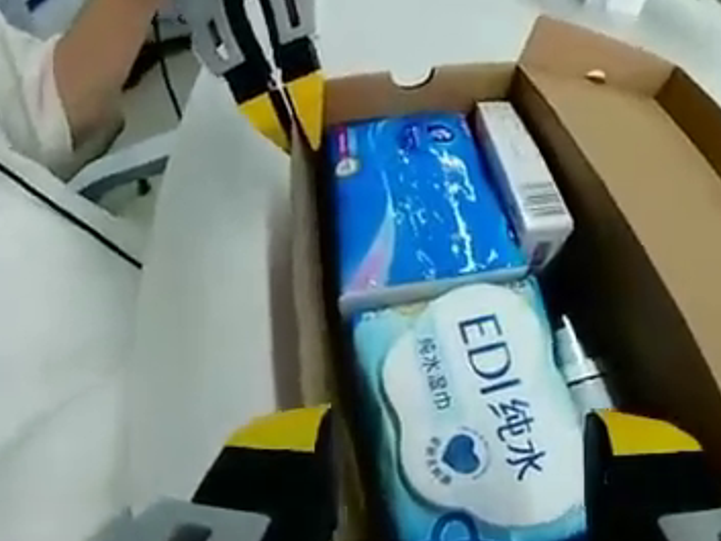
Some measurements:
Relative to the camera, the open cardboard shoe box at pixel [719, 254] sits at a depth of 178 mm.
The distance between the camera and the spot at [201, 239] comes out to 313 mm.
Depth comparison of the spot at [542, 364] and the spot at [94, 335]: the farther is the spot at [94, 335].
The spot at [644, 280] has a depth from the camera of 165 mm.
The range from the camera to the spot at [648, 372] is 166 mm.
